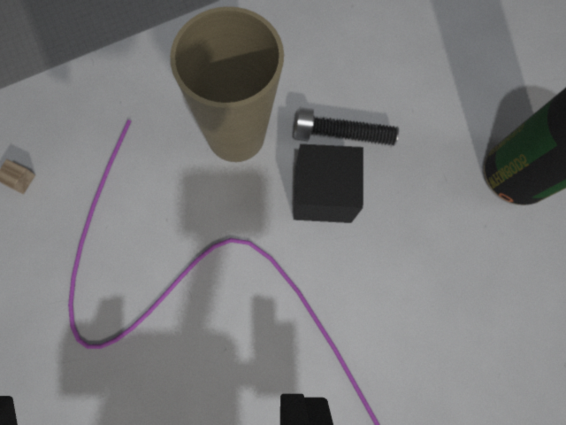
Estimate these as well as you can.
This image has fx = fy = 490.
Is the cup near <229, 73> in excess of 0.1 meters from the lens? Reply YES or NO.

YES

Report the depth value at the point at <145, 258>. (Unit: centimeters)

36.1 centimeters

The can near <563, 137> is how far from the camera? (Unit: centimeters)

29.4 centimeters

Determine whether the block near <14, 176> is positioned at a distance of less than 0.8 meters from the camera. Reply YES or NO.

YES

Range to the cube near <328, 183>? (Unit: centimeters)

33.6 centimeters

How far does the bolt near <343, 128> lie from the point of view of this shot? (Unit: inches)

14.8 inches

